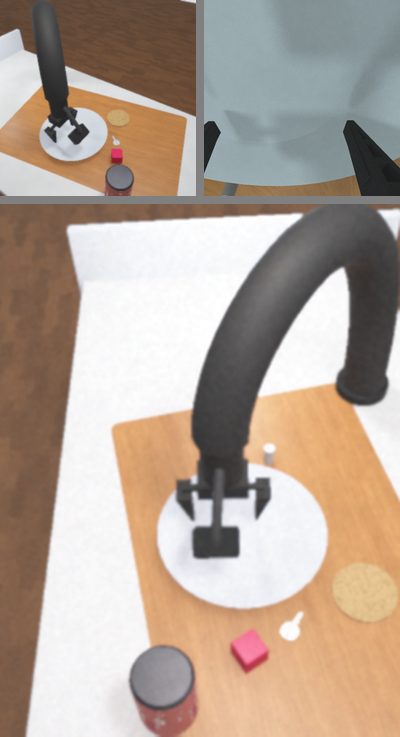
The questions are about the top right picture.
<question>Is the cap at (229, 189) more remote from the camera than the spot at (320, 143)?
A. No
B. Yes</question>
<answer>B. Yes</answer>
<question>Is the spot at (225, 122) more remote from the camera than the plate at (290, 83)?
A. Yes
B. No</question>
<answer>A. Yes</answer>
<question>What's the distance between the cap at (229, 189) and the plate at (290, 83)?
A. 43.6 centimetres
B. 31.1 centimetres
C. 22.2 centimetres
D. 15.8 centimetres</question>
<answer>D. 15.8 centimetres</answer>
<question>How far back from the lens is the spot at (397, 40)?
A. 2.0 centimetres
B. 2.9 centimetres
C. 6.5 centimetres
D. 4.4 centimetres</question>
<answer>C. 6.5 centimetres</answer>
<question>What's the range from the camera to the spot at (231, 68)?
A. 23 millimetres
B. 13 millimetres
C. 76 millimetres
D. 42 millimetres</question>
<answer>C. 76 millimetres</answer>
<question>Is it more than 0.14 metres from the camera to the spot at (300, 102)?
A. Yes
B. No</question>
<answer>B. No</answer>
